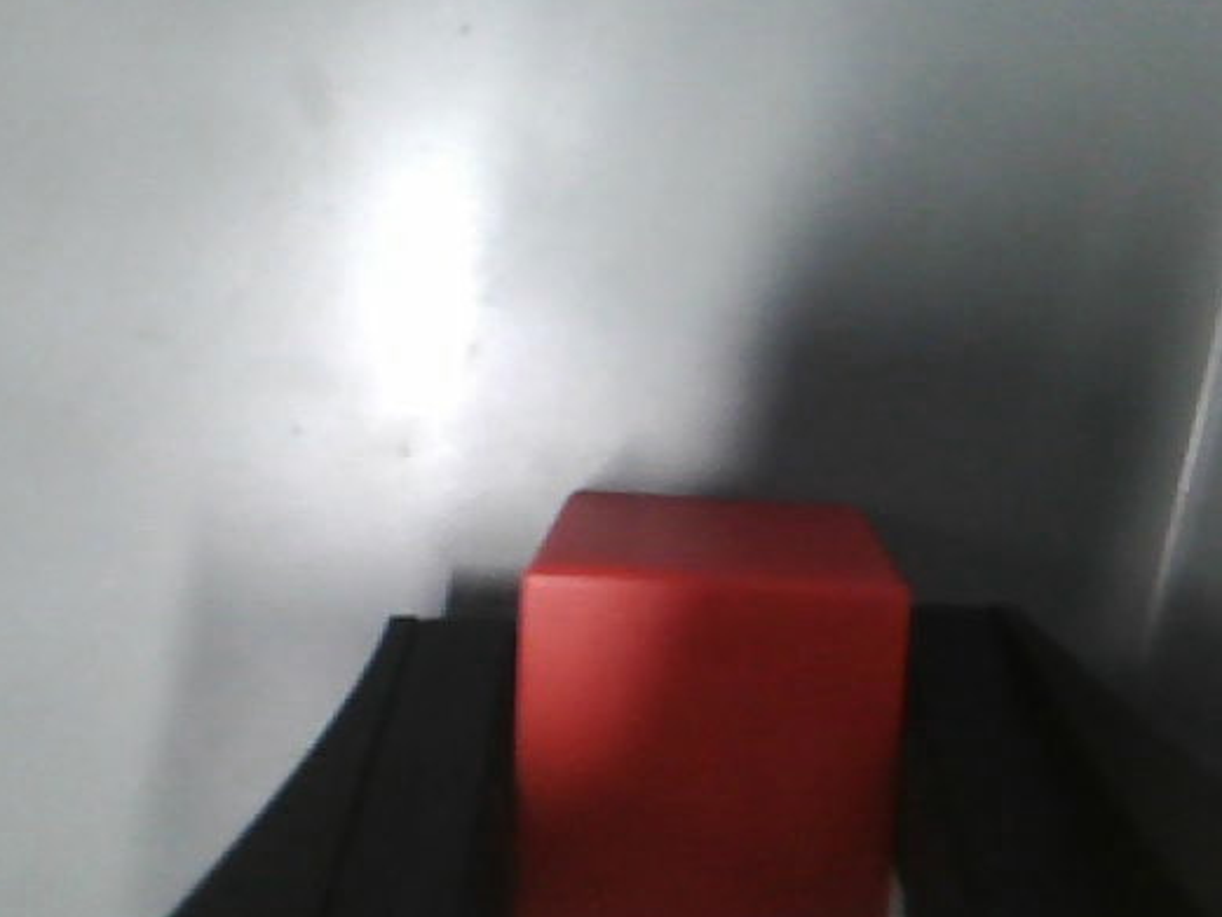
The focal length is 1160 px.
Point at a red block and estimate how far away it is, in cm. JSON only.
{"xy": [714, 643], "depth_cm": 10.5}
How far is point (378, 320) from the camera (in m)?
0.141
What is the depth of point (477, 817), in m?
0.091
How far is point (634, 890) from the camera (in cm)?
10.6
